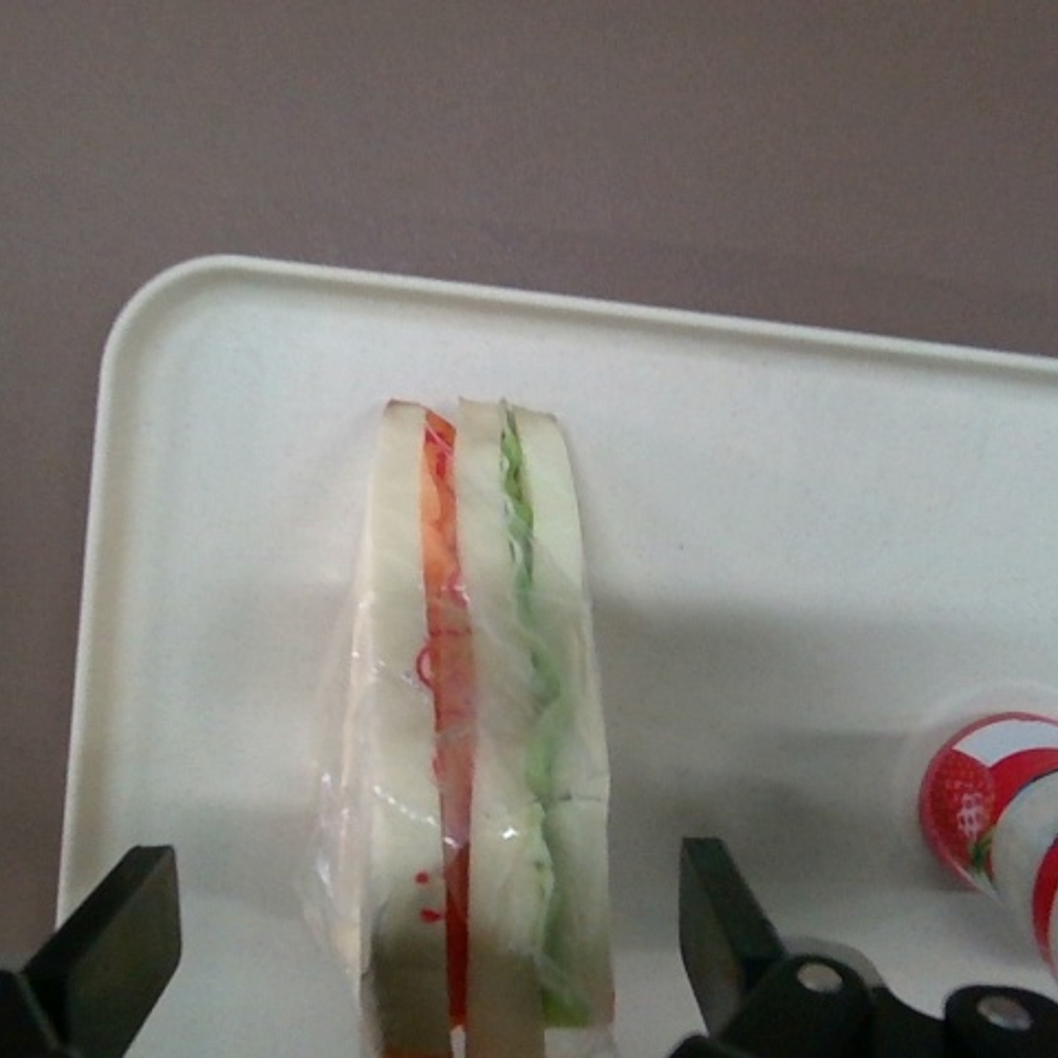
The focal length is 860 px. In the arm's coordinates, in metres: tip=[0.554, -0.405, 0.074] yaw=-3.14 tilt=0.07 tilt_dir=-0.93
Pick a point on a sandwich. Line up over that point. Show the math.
Sandwich: pixel (477, 761)
Going straight down, the gripper lands at: (423, 815)
Offset right in the picture ≈ 0.011 m
Offset up in the picture ≈ 0.015 m
Picture right, in the arm's axes = (cos(yaw), sin(yaw)) = (cos(-3.14), sin(-3.14)) = (-1.000, -0.002)
Picture up, in the arm's axes = (-sin(yaw), cos(yaw)) = (0.002, -1.000)
Move = offset right × picture right + offset up × picture up = 0.011 × (-1.000, -0.002) + 0.015 × (0.002, -1.000) = (-0.011, -0.015) m
Goal = tip + move = (0.554, -0.405) + (-0.011, -0.015) = (0.543, -0.420) m
Distance to move = √((-0.011)² + (-0.015)²) = 0.019 m
Lined up already (within 0.02 m)? 0.019 < 0.02, so yes
